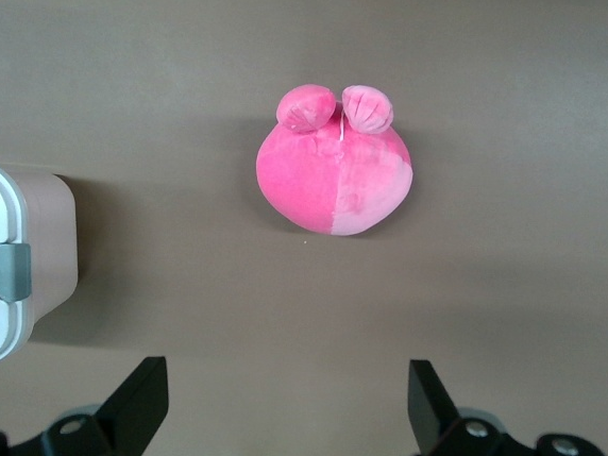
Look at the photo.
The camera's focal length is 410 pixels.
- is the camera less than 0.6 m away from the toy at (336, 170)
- yep
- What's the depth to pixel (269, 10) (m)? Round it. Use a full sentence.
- The camera sees pixel (269, 10) at a depth of 0.54 m.
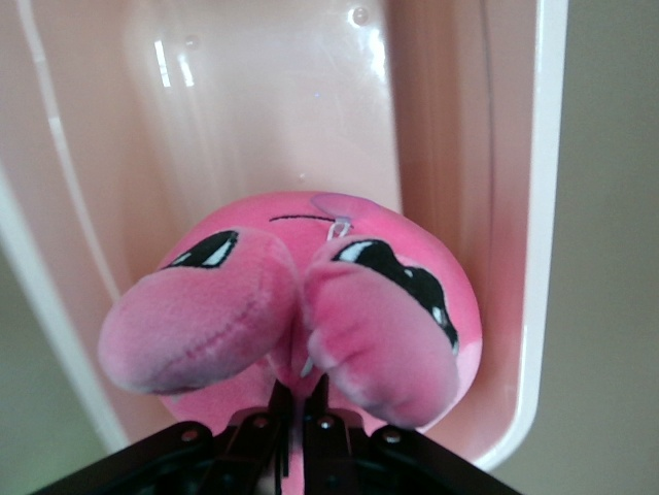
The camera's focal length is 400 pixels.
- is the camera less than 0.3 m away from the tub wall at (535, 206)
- yep
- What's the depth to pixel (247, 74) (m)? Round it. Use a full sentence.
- The camera sees pixel (247, 74) at a depth of 0.27 m.
